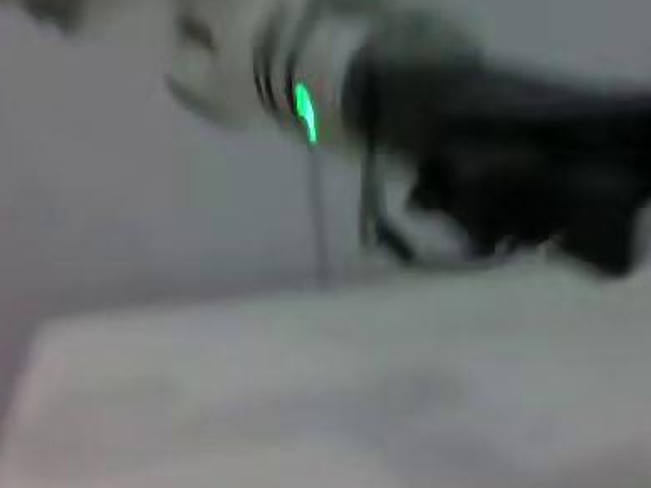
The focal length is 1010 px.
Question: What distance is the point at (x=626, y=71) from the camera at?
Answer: 84.5cm

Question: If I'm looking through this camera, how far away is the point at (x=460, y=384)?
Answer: 58.3cm

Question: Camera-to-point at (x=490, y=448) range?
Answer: 52.0cm

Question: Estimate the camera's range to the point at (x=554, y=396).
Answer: 56.7cm

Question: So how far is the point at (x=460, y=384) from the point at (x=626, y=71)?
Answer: 39.0cm

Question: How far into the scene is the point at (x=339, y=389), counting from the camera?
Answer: 58.5cm

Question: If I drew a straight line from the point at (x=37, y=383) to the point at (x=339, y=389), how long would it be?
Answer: 18.1cm

